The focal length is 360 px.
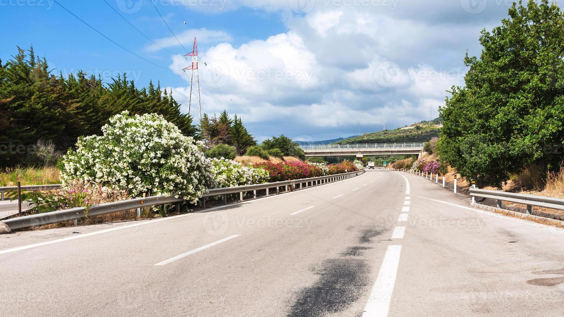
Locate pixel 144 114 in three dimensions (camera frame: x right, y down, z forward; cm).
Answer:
(-503, -161, 1336)

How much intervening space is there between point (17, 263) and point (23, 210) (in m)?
7.39

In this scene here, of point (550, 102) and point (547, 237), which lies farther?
point (550, 102)

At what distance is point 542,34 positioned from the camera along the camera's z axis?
15.1 metres

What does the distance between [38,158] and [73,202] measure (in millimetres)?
19825

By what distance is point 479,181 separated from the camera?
22.4 m

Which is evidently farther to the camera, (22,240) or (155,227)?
(155,227)

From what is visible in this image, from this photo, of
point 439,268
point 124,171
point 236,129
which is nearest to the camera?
point 439,268

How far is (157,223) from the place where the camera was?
9.79 metres

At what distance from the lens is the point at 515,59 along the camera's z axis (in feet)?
50.9

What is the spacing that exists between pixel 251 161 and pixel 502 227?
40534mm

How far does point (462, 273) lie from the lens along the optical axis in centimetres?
492

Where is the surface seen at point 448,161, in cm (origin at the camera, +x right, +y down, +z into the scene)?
(1229, 20, 2686)

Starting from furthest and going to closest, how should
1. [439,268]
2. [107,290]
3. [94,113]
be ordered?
1. [94,113]
2. [439,268]
3. [107,290]

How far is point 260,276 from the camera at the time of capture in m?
4.79

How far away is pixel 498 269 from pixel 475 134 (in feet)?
46.0

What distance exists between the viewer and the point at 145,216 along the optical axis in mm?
10984

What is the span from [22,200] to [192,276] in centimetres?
687

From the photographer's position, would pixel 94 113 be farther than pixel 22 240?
Yes

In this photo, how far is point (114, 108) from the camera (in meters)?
42.8

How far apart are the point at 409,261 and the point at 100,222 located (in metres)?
8.14

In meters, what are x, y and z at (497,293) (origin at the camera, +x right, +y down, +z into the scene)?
(2.41, 1.52, 4.09)

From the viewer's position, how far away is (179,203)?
12562 millimetres
